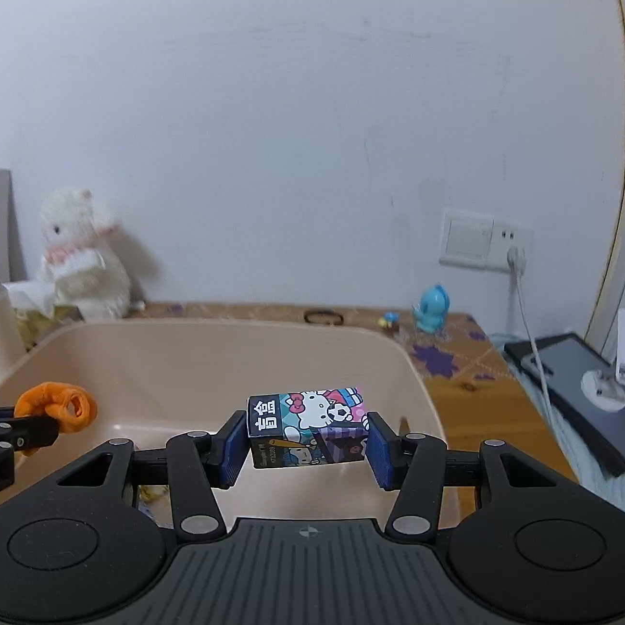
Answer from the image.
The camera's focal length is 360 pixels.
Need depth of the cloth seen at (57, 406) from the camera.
17.1 cm
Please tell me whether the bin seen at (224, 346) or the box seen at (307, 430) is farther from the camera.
the bin
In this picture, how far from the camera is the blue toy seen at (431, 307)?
50.9 cm
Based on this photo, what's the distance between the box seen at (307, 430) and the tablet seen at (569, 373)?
57.2 cm
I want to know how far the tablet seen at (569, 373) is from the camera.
48.8 cm
